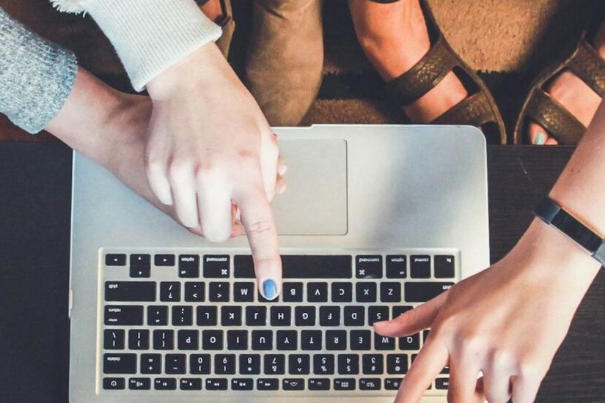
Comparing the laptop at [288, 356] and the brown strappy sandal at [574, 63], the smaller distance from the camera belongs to the laptop.
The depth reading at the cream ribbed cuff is 62 centimeters.
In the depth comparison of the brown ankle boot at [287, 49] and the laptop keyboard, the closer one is the laptop keyboard.
